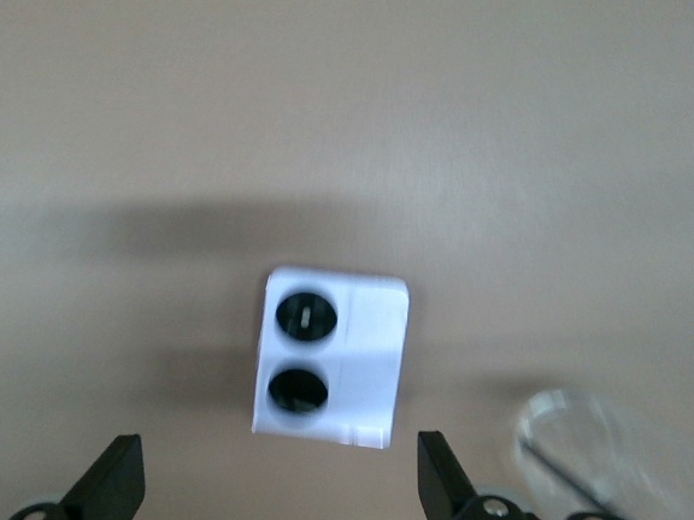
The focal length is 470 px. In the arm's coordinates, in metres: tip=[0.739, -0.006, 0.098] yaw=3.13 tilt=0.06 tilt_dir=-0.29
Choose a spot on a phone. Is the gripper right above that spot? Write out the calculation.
Phone: pixel (329, 356)
Spot straight below the gripper: (298, 367)
Offset right in the picture ≈ 0.016 m
Offset up in the picture ≈ 0.005 m
Picture right, in the arm's axes = (cos(yaw), sin(yaw)) = (cos(3.13), sin(3.13)) = (-1.000, 0.012)
Picture up, in the arm's axes = (-sin(yaw), cos(yaw)) = (-0.012, -1.000)
Move = offset right × picture right + offset up × picture up = 0.016 × (-1.000, 0.012) + 0.005 × (-0.012, -1.000) = (-0.016, -0.005) m
New position = tip + move = (0.739, -0.006) + (-0.016, -0.005) = (0.723, -0.011) m
Distance to move = √((-0.016)² + (-0.005)²) = 0.017 m
Lined up (within 0.02 m)? 0.017 < 0.02, so yes
